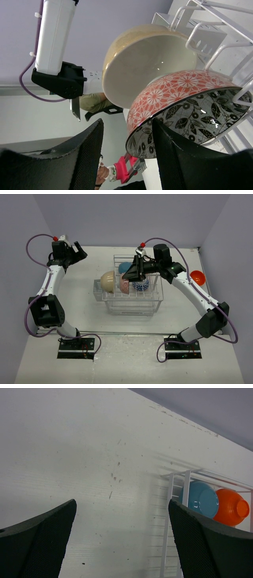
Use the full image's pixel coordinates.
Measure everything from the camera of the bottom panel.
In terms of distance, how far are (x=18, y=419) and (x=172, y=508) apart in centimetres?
32.9

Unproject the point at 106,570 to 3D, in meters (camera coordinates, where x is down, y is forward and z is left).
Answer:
(0.194, 0.344, 0.052)

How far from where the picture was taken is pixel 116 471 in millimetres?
372

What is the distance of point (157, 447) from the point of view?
42.8 cm

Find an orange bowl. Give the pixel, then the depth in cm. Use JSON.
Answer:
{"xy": [231, 506], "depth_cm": 40.0}

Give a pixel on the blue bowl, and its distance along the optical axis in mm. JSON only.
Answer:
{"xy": [200, 500], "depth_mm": 362}

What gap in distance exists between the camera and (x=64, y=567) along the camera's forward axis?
30.9 cm

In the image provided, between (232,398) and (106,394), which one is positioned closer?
(106,394)

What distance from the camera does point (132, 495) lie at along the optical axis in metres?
0.385

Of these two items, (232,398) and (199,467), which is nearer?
(232,398)

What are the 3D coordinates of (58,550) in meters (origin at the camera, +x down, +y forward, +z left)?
(0.049, 0.113, 0.052)

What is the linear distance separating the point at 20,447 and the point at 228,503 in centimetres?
50.0

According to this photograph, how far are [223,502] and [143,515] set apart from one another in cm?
22.1

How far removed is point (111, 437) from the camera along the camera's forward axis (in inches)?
14.65

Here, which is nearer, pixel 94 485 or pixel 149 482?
pixel 94 485

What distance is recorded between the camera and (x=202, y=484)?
0.384m

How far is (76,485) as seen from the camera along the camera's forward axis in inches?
13.02

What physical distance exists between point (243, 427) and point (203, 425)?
0.139 meters

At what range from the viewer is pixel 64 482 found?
12.62 inches
